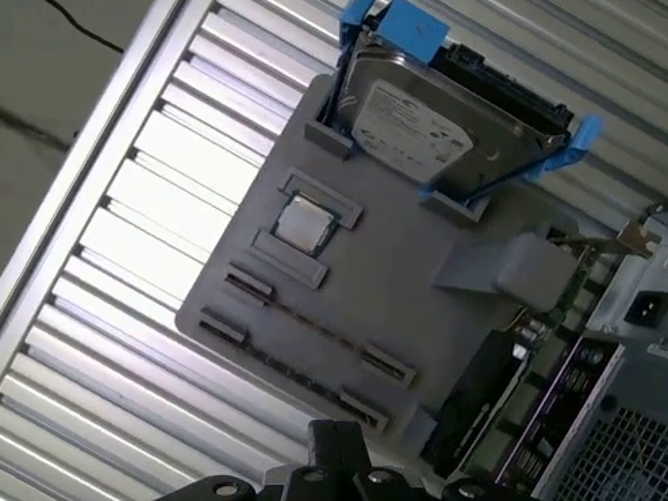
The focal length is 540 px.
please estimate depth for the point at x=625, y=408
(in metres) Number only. 0.305
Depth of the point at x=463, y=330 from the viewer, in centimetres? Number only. 37.7
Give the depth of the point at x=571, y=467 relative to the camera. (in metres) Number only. 0.317
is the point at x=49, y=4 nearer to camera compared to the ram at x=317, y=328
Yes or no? no
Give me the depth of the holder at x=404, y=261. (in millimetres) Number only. 375
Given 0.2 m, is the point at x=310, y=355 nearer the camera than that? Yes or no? no
